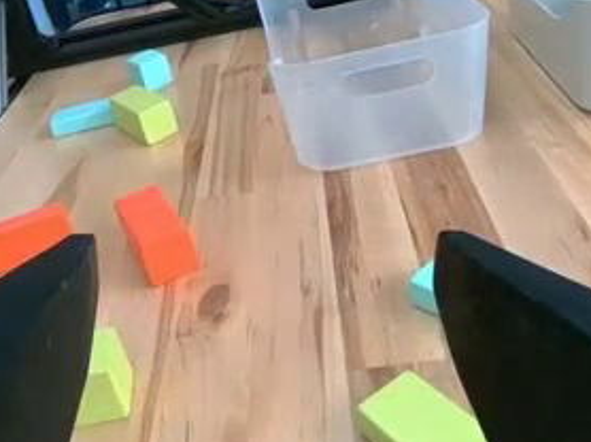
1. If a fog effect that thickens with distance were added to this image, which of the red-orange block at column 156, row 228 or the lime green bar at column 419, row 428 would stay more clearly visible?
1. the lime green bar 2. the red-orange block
1
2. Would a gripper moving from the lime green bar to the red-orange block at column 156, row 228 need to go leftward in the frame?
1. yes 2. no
1
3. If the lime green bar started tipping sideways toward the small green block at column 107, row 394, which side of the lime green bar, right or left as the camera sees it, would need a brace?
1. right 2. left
2
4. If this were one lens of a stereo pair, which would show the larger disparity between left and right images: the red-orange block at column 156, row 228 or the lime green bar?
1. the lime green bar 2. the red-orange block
1
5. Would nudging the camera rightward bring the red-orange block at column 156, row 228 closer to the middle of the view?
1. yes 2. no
2
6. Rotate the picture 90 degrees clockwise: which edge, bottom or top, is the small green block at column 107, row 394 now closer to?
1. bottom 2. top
2
